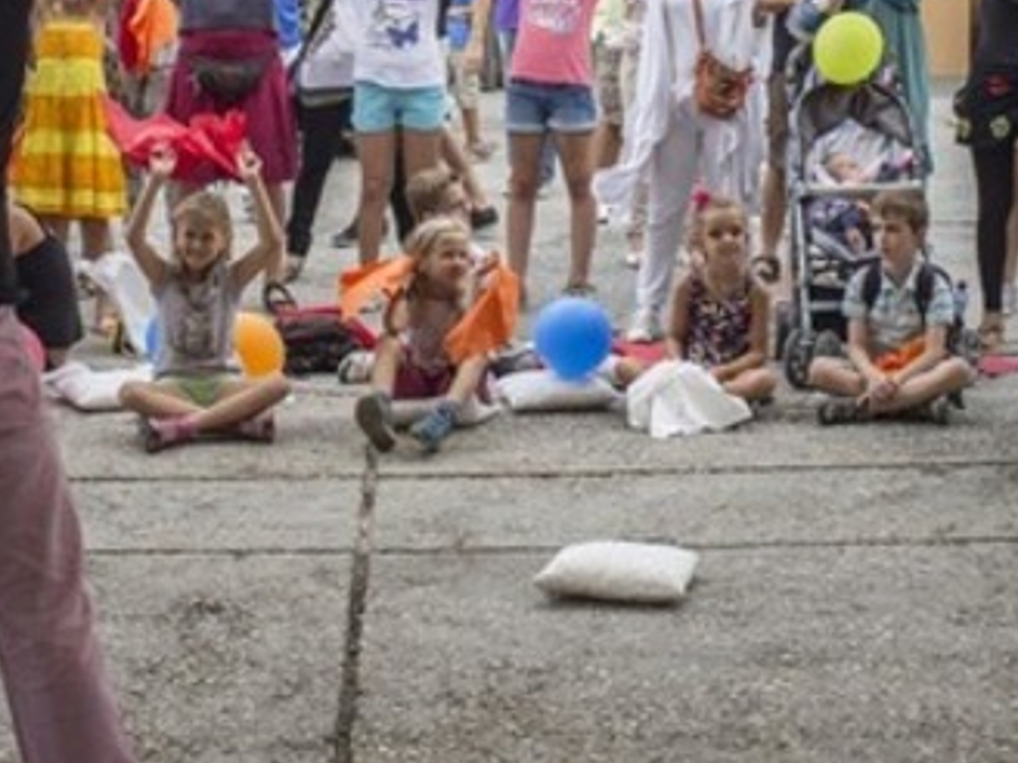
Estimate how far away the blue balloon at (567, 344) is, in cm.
964.1
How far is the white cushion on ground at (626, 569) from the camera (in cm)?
704.3
